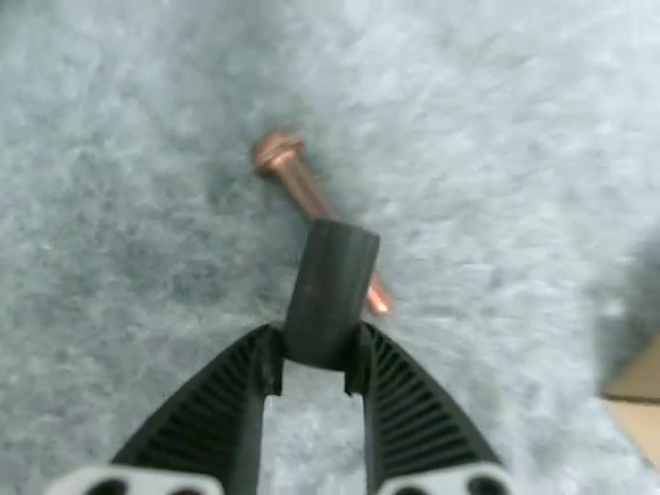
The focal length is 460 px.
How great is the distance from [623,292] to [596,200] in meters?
0.04

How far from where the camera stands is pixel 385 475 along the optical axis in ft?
0.26

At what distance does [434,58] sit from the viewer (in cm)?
20.0

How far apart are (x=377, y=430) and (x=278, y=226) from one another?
9.4cm

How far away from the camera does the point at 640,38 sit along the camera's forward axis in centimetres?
22.9

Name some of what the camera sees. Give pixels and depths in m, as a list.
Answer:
- copper bolt [291, 177]: 0.161 m
- black sleeve [330, 289]: 0.121 m

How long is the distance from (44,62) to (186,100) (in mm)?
49

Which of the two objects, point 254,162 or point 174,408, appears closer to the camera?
point 174,408

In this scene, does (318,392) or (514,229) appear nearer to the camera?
(318,392)

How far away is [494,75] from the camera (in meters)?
0.20

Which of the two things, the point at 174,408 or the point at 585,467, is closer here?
the point at 174,408

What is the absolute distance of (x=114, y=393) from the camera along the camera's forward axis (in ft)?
0.47

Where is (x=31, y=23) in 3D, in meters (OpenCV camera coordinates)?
(-0.111, -0.081, 0.165)

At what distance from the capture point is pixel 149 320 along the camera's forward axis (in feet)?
0.50

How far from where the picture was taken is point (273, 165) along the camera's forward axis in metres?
0.16

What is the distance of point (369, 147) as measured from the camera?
18.3 cm

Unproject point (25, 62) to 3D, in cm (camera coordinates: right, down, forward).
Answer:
(-11.1, -6.5, 16.2)

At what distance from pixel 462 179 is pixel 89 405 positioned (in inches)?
6.07
